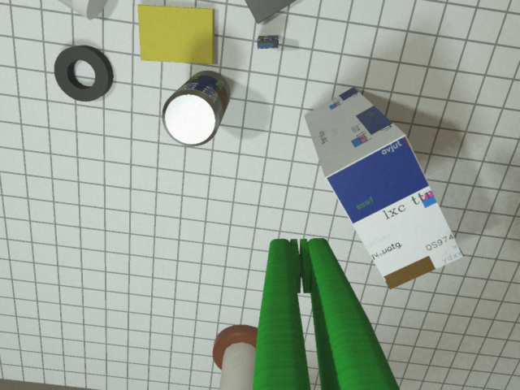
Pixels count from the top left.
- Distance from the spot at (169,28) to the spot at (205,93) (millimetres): 134
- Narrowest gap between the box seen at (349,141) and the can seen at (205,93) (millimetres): 91
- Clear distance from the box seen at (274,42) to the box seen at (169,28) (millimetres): 50
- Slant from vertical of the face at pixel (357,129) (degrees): 0
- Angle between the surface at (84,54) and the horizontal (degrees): 1
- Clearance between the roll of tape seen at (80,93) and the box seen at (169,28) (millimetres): 40
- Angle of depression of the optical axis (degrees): 66
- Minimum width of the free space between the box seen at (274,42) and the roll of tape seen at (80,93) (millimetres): 173
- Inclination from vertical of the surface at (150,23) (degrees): 90
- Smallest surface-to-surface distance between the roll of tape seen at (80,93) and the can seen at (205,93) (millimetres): 86
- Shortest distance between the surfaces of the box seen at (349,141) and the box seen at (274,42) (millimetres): 88
